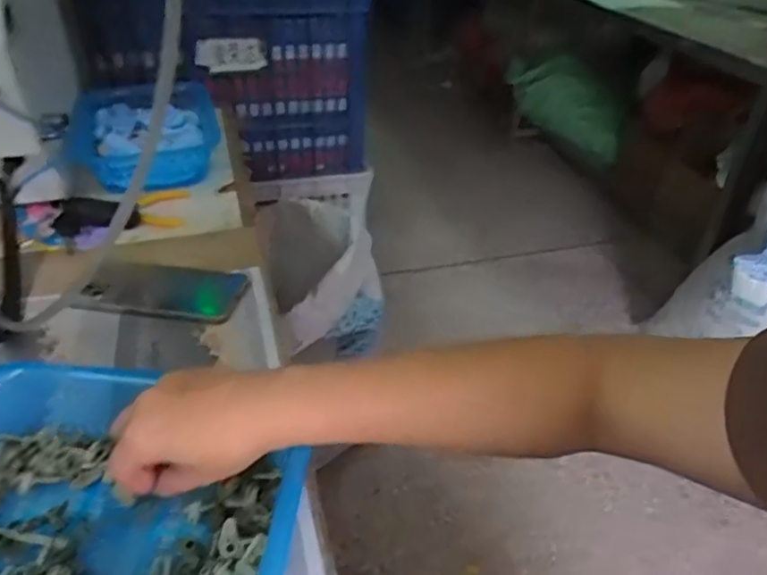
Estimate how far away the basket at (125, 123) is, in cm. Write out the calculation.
Opposite edges: (65, 135), (221, 135)
Actual span ≈ 21.9 cm
Span in pixels = 221 - 65 = 156 px
Focal length ≈ 620 px
Depth = focal length · actual span / span in pixels = 620 · 21.9 / 156 = 87.0 cm
